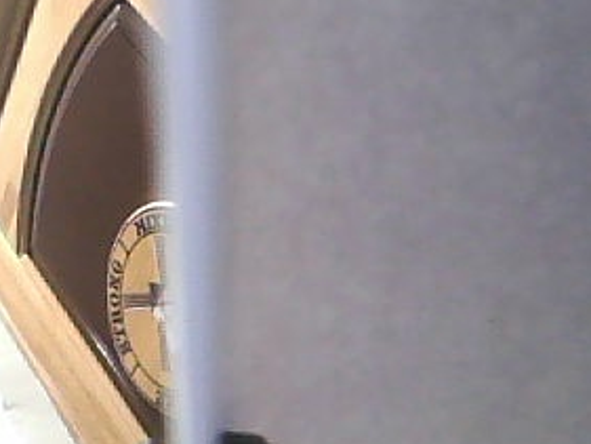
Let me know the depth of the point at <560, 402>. 20.1 cm
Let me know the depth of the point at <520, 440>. 19.7 cm
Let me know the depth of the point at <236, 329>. 18.2 cm
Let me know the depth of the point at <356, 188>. 18.3 cm
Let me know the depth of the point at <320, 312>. 18.4 cm
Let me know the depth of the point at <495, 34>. 18.7 cm
